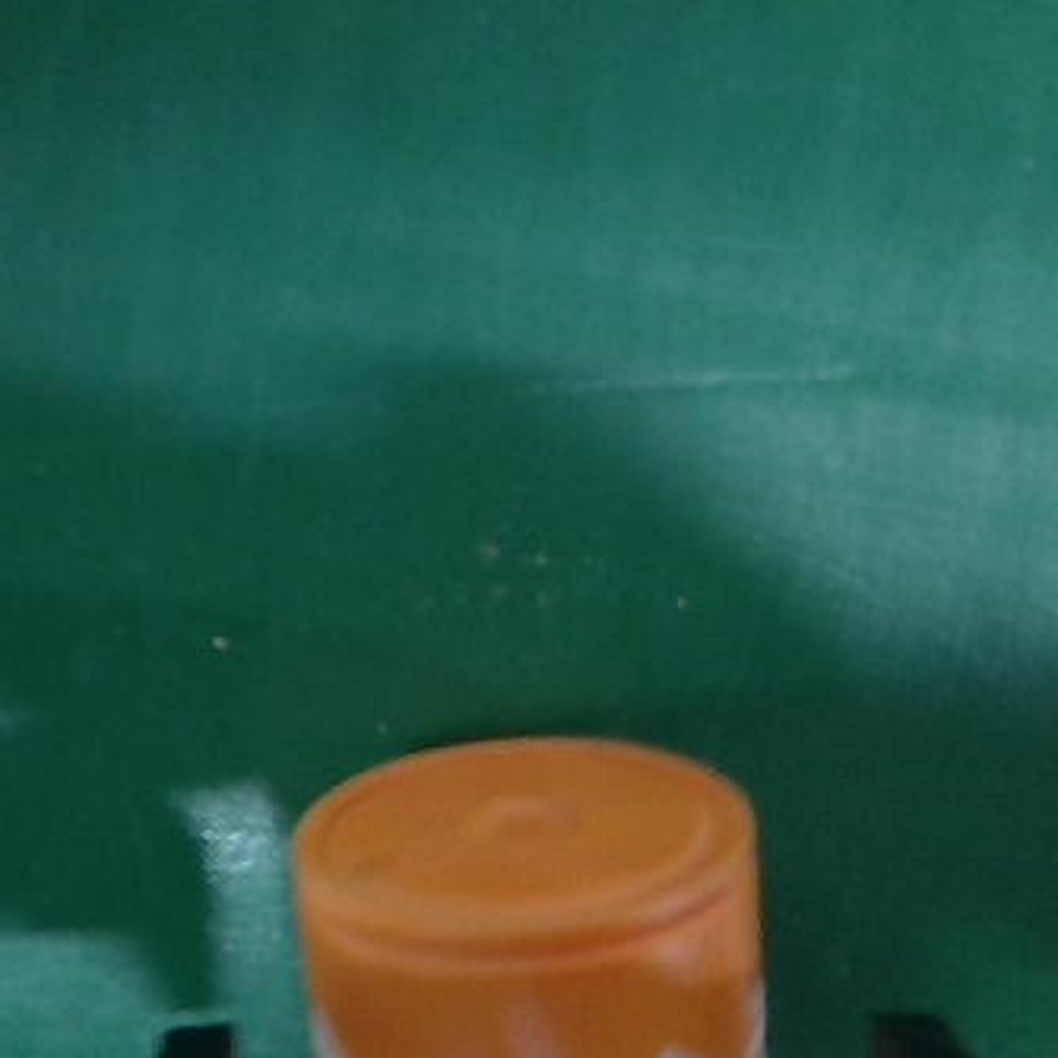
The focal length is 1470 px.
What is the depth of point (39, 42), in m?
0.142
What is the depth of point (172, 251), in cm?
14.8
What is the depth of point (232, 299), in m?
0.150
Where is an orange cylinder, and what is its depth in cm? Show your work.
Pixel: (527, 913)
Edge pixels: (314, 1039), (760, 1023)
Span in pixels = √((760 − 314)² + (1039 − 1023)²) = 446 px
Real span ≈ 4.5 cm
Distance = focal length × real span / span in pixels = 1470 × 4.5 / 446 = 14.8 cm
